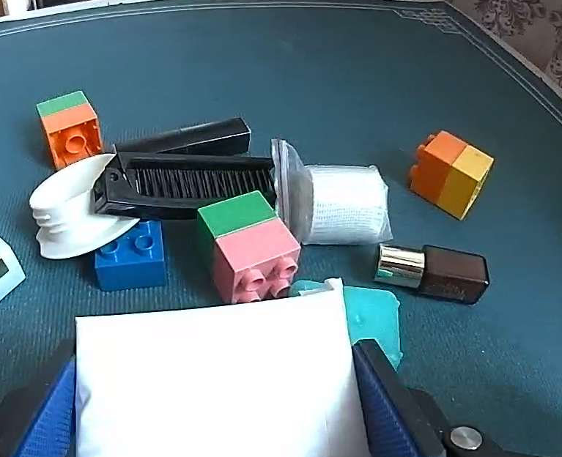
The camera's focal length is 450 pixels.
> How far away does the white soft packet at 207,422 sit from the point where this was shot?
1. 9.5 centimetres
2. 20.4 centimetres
1
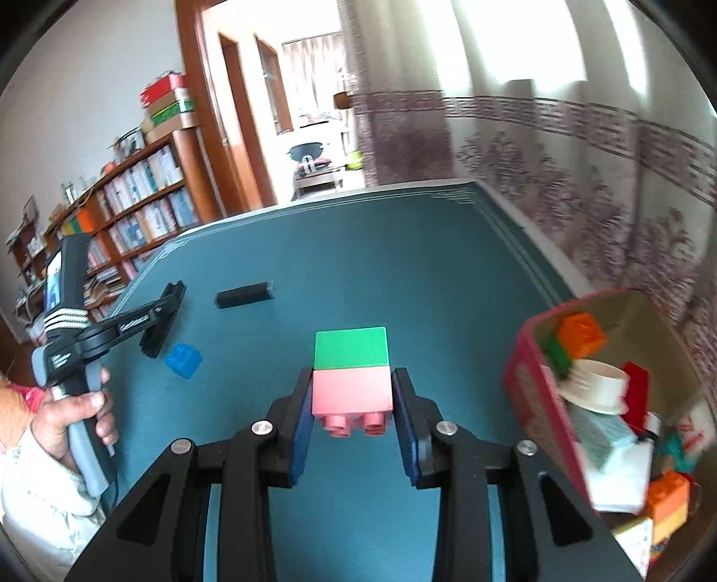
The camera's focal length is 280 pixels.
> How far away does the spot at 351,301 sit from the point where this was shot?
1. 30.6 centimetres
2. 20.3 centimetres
1
